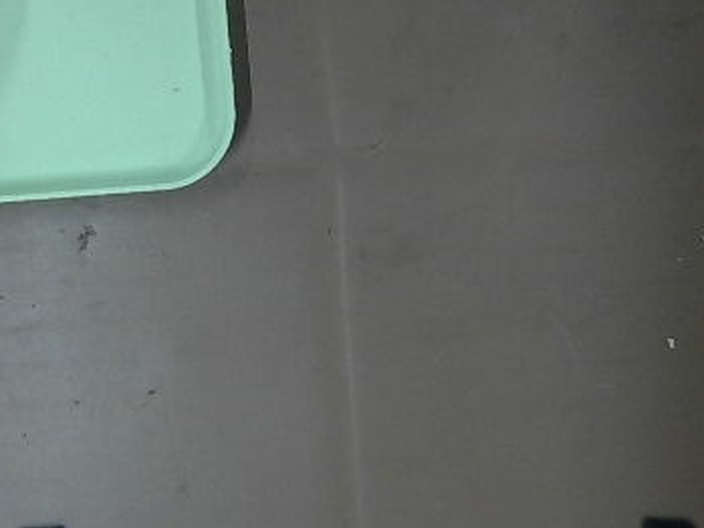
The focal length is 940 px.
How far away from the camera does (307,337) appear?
0.452 metres

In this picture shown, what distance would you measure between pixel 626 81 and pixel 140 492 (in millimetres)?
304

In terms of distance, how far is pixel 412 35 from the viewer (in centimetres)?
42.5

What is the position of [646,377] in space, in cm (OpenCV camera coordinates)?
(14.1, 5.5, 46.9)

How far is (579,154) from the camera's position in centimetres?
44.2

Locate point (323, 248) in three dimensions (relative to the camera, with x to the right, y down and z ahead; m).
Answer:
(-0.013, -0.007, 0.443)

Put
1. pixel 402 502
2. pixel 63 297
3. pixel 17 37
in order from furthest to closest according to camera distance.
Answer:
1. pixel 402 502
2. pixel 63 297
3. pixel 17 37

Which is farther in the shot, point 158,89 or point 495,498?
point 495,498

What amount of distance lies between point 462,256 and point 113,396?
18.1 cm

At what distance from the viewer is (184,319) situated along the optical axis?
446 mm

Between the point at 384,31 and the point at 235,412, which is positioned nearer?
the point at 384,31

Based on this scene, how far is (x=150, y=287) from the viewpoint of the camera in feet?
1.446

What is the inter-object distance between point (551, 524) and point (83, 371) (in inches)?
9.56

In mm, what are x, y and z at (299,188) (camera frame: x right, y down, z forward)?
(-25, -35, 436)

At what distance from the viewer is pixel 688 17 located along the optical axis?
1.417 ft

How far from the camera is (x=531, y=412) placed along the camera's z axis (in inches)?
18.43

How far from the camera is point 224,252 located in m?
0.440

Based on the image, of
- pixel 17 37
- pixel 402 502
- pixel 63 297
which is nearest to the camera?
pixel 17 37

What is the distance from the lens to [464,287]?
0.452 metres

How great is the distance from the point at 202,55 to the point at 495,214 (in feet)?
0.508

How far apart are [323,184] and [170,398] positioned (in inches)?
5.04

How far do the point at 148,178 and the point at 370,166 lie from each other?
10.3cm

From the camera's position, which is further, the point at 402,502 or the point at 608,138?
the point at 402,502
